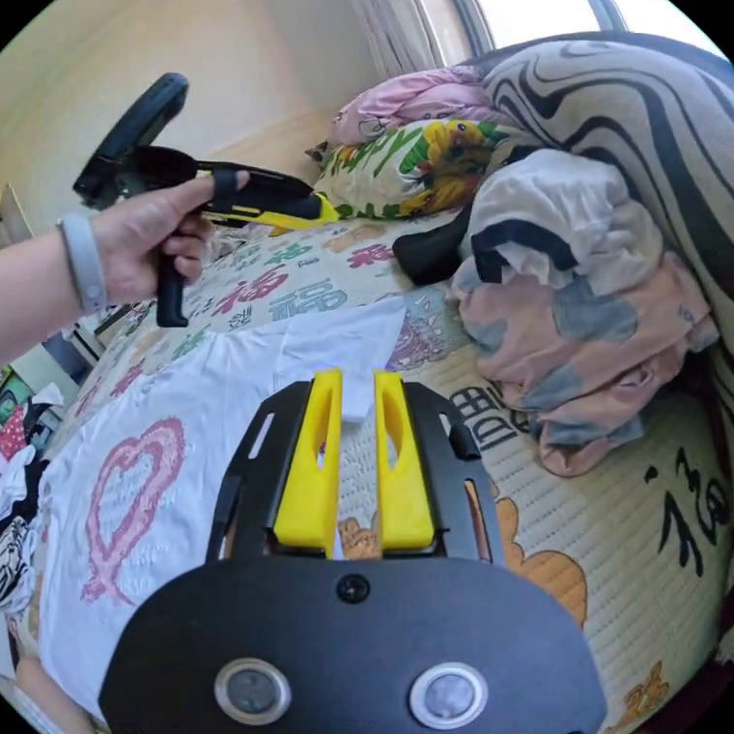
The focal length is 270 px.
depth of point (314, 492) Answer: The depth is 0.066 m.
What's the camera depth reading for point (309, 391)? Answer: 0.101 m, roughly.
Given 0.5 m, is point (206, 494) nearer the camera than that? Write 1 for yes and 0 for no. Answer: 1
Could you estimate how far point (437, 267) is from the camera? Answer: It's 0.361 m away.
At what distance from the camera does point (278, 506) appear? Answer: 0.062 m.
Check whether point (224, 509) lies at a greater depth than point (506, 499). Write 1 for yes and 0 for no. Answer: 0
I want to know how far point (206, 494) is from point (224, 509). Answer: Best guess: 0.206 m.
